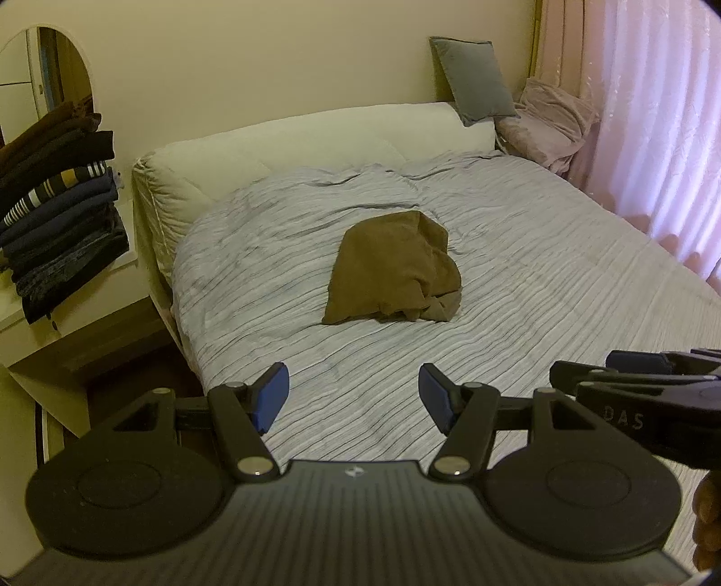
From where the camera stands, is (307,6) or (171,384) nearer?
(307,6)

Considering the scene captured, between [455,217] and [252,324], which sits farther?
[455,217]

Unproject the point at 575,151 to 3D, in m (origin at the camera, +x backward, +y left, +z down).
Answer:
(-1.356, -1.138, -0.710)

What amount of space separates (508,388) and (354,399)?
30.9 centimetres

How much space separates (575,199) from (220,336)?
1.364 m

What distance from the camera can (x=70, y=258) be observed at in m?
0.630

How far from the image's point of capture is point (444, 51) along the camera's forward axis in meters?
1.098

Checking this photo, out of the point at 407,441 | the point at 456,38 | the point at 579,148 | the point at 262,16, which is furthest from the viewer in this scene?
the point at 579,148

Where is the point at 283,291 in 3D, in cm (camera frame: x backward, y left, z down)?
(-69.0, 14.8, 0.6)

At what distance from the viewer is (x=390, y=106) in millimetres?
1148

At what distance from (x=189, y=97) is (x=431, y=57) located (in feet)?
3.159

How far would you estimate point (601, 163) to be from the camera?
1351 mm

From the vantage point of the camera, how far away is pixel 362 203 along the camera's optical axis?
2.846 feet

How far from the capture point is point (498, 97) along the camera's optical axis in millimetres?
1234

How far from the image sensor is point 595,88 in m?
1.186

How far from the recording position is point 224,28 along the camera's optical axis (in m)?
0.713

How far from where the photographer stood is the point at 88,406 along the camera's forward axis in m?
1.026

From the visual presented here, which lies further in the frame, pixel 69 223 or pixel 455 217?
pixel 455 217

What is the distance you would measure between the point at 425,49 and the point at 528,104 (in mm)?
758

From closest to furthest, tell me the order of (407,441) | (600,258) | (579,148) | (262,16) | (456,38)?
(407,441)
(262,16)
(600,258)
(456,38)
(579,148)

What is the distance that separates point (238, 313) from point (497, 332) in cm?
56.4

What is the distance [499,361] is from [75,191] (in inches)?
40.15

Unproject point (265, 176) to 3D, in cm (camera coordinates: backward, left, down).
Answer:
(-95.1, 27.1, -34.0)
